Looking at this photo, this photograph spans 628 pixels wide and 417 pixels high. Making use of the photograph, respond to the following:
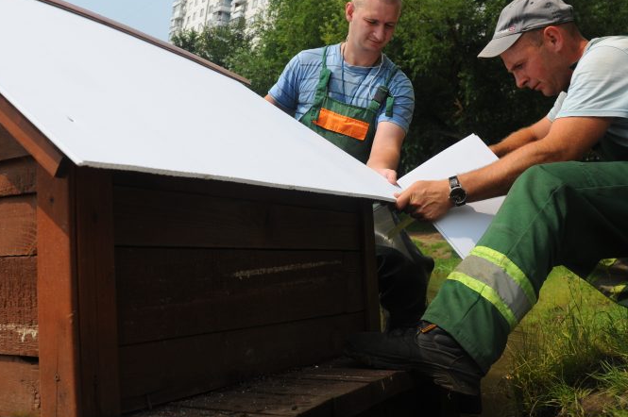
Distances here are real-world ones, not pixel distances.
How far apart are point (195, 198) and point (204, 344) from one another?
0.49 metres

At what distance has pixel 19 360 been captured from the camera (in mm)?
2086

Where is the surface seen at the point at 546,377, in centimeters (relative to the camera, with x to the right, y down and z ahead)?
(99, 72, 325)

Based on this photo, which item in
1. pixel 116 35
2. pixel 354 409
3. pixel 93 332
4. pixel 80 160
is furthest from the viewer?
pixel 116 35

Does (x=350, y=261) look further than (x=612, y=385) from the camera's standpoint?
Yes

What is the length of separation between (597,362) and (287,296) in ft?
4.52

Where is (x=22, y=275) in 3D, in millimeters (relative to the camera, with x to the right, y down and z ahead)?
(-858, 197, 2076)

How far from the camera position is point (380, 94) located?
4.15 meters

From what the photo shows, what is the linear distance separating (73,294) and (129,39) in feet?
6.67

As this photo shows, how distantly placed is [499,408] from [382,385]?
1.15 meters

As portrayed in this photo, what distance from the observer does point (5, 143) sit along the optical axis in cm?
212

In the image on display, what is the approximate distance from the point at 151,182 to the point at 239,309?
640 millimetres

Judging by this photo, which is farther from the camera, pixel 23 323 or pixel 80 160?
pixel 23 323

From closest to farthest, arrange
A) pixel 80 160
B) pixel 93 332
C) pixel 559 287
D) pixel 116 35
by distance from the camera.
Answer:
pixel 80 160 < pixel 93 332 < pixel 116 35 < pixel 559 287

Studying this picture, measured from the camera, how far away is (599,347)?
332 cm

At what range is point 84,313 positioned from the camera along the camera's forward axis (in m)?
1.92

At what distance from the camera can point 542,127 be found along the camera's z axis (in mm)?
3851

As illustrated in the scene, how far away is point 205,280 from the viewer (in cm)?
242

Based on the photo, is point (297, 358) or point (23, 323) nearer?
point (23, 323)

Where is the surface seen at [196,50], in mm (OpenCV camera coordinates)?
(-8049, -10891, 48869)

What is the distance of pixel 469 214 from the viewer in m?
3.16

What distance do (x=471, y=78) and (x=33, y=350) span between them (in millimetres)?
21883

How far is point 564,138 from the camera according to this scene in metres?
2.96
